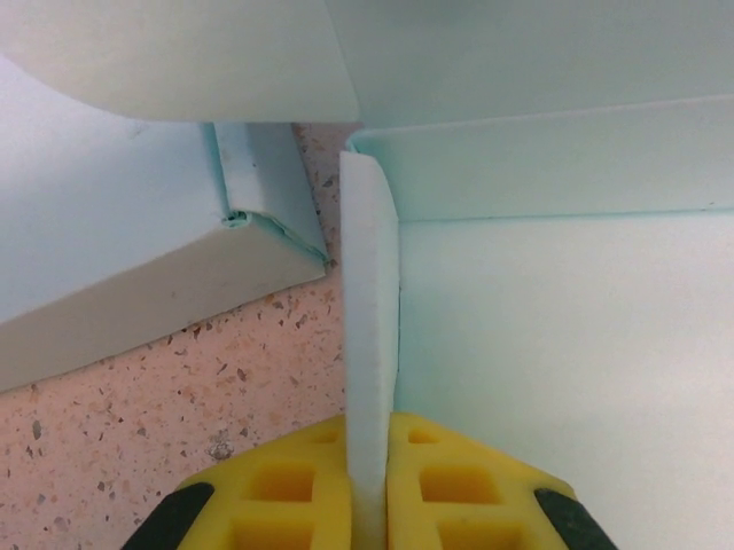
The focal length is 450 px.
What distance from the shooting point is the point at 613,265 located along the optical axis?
0.098m

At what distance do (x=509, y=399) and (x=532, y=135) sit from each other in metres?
0.057

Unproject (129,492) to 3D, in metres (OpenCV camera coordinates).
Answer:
(-0.067, 0.061, 0.124)

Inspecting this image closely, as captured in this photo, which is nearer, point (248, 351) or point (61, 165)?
point (61, 165)

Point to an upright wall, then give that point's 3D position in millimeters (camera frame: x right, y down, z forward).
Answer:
(369,298), at (0, 4, 70)

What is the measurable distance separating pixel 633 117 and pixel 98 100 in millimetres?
80

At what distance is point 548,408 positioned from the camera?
0.318 feet

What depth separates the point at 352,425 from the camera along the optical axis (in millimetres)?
68

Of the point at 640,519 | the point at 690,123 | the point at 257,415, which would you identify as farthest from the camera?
the point at 257,415

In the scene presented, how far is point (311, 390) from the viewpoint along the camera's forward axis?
0.376 ft

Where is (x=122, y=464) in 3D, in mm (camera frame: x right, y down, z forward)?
(-70, 54, 126)

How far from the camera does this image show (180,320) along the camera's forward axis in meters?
0.117

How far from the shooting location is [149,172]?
3.39 inches

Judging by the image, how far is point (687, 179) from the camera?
8.5 cm

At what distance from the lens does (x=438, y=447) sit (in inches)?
2.93

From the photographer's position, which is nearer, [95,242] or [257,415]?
[95,242]

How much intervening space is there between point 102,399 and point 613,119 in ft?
0.478
